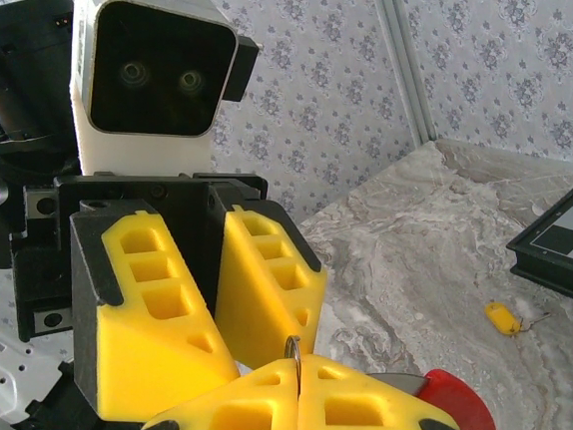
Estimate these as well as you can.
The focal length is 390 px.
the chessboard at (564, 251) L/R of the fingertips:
right
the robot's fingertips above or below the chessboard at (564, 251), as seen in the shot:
below
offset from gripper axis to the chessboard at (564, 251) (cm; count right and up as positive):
29.2, -12.7
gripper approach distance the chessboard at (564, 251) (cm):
29.6
